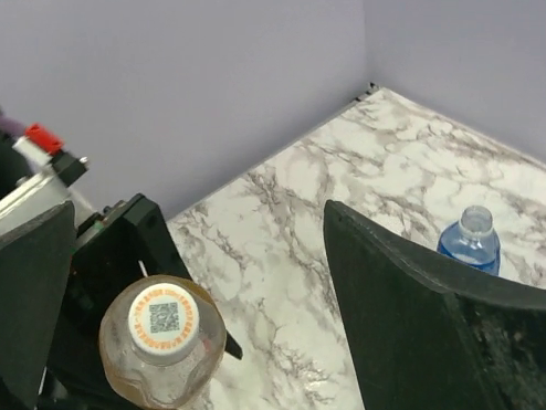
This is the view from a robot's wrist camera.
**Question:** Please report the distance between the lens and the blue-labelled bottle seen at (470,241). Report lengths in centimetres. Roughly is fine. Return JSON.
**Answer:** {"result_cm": 46}

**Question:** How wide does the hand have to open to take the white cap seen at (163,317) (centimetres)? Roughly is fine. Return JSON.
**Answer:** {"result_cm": 3}

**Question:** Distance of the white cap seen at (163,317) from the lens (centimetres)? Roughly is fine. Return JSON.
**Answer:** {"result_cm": 18}

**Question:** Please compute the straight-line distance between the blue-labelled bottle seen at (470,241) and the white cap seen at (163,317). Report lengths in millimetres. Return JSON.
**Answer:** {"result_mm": 405}

